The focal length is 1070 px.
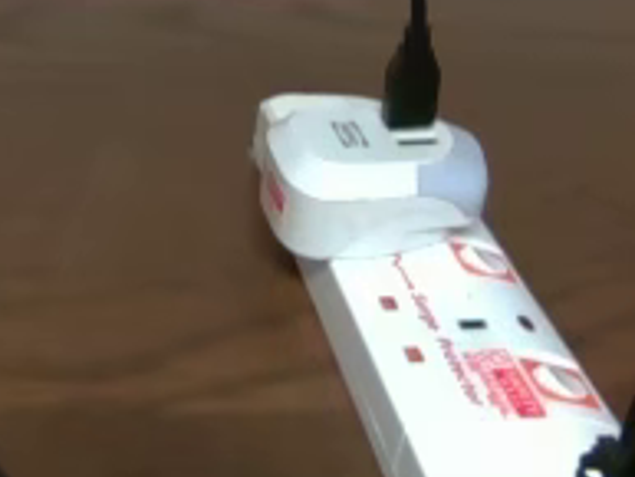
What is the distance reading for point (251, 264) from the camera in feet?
1.245

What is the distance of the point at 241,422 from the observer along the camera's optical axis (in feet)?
1.054

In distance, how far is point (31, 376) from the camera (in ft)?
1.052

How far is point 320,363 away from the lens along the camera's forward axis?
13.64 inches

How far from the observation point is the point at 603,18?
0.583 meters

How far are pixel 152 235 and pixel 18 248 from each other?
0.048m

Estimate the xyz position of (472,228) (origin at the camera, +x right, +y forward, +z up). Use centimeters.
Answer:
(4.8, 37.7, 0.4)

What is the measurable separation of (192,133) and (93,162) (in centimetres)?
4.7

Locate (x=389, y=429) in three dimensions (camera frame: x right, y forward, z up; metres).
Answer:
(0.017, 0.314, -0.051)

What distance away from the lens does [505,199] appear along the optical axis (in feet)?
1.442

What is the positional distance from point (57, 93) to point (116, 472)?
20.5cm

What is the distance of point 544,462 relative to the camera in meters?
0.301

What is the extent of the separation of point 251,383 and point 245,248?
0.065 m

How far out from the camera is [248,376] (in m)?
0.336

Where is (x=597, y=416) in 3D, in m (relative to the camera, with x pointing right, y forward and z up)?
(0.072, 0.321, -0.046)

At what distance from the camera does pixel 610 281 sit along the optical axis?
1.337 ft

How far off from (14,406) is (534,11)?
0.373 m
